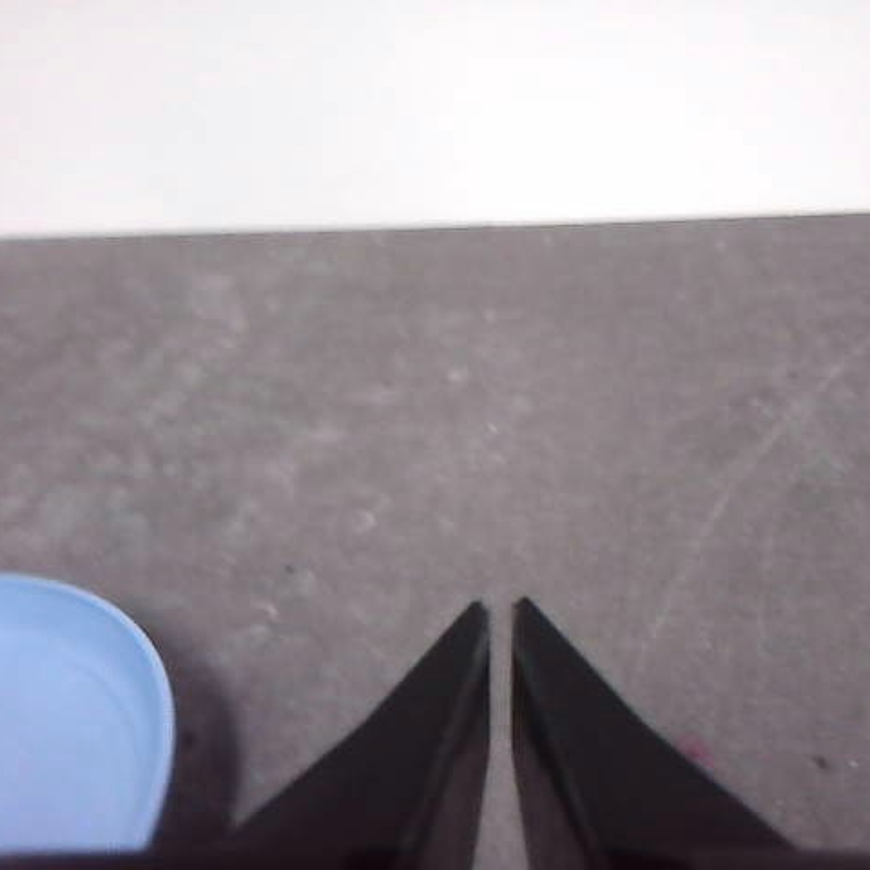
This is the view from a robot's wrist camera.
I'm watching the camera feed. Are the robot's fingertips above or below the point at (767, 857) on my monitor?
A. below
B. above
B
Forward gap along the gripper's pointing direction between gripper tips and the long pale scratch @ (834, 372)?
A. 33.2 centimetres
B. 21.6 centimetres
A
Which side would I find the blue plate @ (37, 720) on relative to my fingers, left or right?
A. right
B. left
B
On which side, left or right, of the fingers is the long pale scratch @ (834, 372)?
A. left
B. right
B
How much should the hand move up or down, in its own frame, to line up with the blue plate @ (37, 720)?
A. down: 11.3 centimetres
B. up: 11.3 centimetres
A
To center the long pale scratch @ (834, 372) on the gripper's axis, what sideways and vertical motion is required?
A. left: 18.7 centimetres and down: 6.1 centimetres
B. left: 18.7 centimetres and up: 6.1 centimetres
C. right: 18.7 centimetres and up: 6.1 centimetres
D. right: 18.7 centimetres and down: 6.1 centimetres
D
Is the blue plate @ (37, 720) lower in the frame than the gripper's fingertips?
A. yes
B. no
A
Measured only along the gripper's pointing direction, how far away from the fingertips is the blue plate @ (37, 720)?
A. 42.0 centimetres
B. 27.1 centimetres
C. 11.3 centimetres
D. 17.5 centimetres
C
